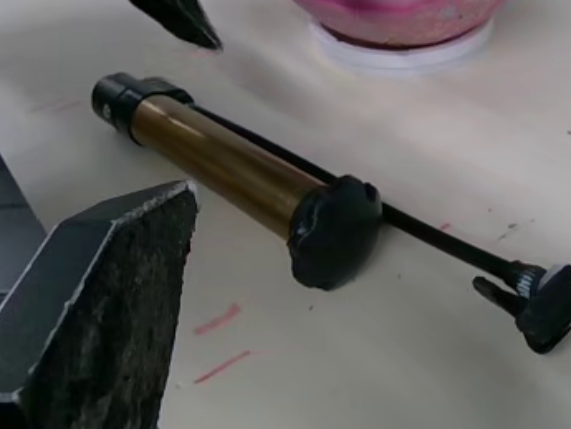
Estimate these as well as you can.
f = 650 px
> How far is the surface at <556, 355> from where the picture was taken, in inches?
About 8.8 in.
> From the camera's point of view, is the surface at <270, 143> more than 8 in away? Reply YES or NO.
YES
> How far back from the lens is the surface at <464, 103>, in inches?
That's 13.4 in.
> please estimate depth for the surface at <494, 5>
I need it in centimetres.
Roughly 33.6 cm from the viewpoint.
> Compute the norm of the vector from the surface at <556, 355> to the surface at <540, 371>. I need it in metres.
My estimate is 0.010 m.
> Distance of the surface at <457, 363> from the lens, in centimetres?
22.9 cm or so.
